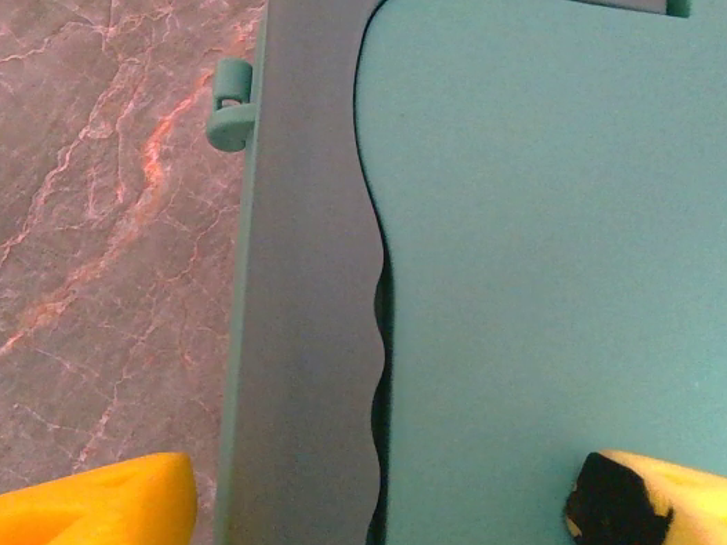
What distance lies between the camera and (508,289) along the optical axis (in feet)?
0.290

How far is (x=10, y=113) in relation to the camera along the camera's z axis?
235 millimetres

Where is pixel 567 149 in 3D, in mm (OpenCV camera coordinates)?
(36, -22, 94)

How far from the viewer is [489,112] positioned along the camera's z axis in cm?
9.3

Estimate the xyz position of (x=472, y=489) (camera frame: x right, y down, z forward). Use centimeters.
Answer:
(1.7, 3.3, 8.3)

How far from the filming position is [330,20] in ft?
0.297

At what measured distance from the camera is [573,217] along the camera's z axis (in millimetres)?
92

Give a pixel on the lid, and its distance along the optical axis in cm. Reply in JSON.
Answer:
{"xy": [596, 221], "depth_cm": 9.2}

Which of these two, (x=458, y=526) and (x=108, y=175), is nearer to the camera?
(x=458, y=526)

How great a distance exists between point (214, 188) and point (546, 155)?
17.8cm

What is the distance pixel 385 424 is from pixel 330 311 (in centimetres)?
1.9

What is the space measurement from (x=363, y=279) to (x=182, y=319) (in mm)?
166

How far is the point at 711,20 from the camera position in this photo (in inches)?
4.22

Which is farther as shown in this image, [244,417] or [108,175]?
[108,175]

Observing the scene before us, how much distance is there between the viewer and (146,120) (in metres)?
0.242

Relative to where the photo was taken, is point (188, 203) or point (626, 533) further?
point (188, 203)

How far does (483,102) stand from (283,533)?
3.01 inches

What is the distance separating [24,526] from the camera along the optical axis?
74mm
